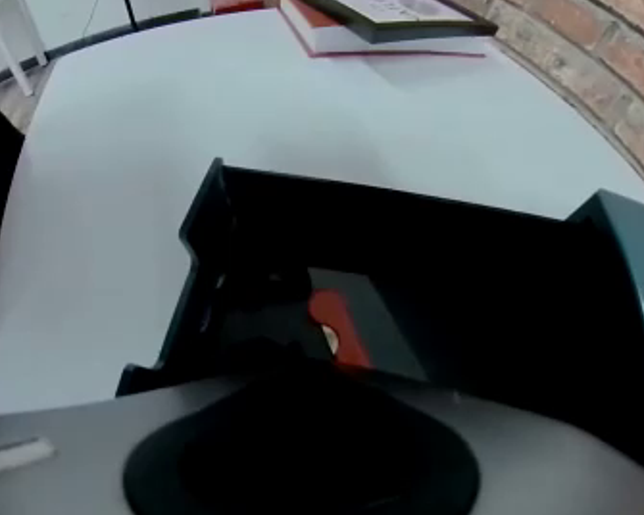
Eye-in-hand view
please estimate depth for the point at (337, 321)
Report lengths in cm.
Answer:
13.4
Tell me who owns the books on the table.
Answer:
The photo can't tell me that.
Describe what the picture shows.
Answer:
A wrist or gripper camera looks down at a white table holding an open black tray or drawer with a small red object inside, with stacked books and a brick wall behind it.
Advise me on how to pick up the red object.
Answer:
Reach in from above and grip it gently by its sides, keeping clear of the container's dark walls.
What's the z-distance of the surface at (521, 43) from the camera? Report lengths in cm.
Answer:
30.6
